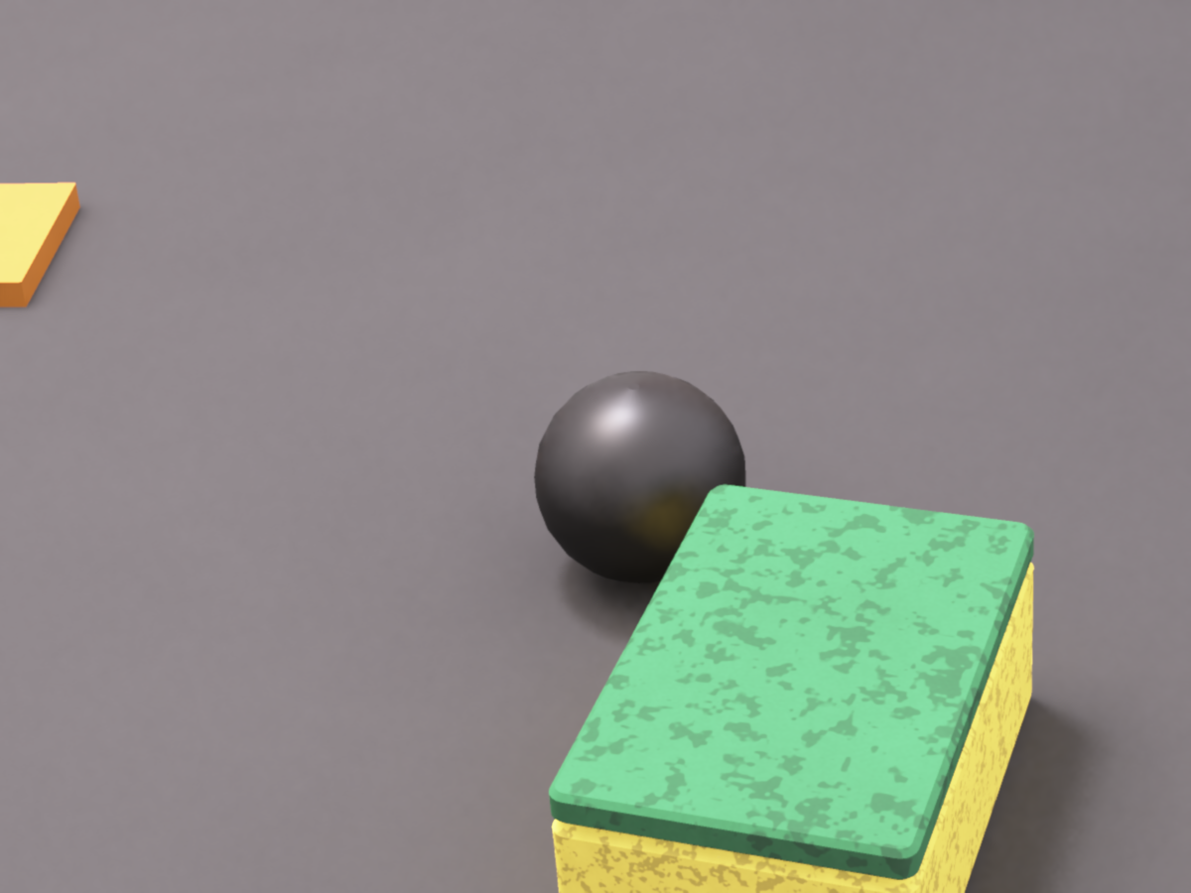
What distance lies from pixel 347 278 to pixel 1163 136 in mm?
198

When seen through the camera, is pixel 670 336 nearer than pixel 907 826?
No

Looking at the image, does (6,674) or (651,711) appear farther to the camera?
(6,674)

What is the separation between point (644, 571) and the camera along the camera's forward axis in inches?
20.59

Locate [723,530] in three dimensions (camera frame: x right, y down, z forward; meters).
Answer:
(0.022, 0.014, 0.486)

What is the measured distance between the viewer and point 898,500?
21.88 inches

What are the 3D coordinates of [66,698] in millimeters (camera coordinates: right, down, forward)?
(-97, 46, 521)

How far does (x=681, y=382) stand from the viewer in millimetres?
527

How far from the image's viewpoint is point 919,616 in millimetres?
461

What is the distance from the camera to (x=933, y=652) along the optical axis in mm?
453

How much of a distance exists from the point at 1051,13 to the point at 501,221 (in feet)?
0.563

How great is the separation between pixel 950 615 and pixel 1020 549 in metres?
0.022

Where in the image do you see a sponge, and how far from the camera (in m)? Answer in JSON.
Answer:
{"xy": [806, 705], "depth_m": 0.443}

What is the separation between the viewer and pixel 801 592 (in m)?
0.469

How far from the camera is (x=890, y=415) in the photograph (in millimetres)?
582

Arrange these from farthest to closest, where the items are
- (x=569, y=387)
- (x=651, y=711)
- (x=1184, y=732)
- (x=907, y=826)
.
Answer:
(x=569, y=387) → (x=1184, y=732) → (x=651, y=711) → (x=907, y=826)

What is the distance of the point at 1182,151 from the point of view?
67.1 centimetres

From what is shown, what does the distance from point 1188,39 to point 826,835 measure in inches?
14.36
